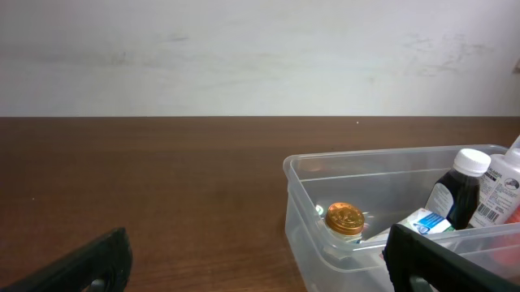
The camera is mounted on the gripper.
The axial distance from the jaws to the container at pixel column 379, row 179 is nine inches.
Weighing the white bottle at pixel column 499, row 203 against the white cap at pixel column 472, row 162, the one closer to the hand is the white cap.
